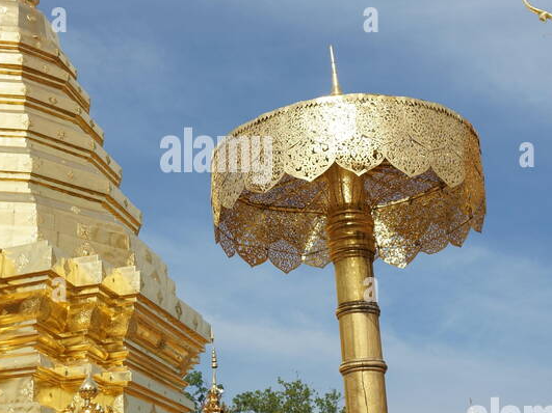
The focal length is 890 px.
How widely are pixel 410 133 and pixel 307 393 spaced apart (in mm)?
37420

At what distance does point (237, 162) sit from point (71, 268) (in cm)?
423

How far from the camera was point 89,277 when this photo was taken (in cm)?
1021

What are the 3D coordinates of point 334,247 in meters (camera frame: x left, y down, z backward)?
(-0.42, 0.30, -6.52)

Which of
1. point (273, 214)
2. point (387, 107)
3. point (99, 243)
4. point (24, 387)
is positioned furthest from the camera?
point (99, 243)

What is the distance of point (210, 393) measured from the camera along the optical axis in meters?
7.43

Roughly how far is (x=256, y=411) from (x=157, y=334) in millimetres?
31813

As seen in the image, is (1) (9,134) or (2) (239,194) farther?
(1) (9,134)

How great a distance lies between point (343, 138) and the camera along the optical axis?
6.29 meters

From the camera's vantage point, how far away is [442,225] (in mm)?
8351

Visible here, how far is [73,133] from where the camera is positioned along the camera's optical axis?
12925 millimetres

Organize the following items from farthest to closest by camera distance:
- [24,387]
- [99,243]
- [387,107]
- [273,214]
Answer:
[99,243]
[24,387]
[273,214]
[387,107]

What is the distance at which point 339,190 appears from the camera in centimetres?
653

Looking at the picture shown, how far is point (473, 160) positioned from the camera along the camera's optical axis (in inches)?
278

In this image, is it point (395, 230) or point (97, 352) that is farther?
point (97, 352)

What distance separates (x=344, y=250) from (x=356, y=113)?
3.23ft

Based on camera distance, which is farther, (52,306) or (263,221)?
(52,306)

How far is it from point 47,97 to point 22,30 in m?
1.34

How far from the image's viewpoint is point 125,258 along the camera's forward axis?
1166cm

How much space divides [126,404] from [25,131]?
14.0 feet

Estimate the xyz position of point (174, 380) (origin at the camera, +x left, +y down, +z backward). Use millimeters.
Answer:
(1406, 2385, -12102)

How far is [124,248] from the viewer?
11.7 m

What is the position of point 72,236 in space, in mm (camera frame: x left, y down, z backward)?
(2593, 376, -11123)
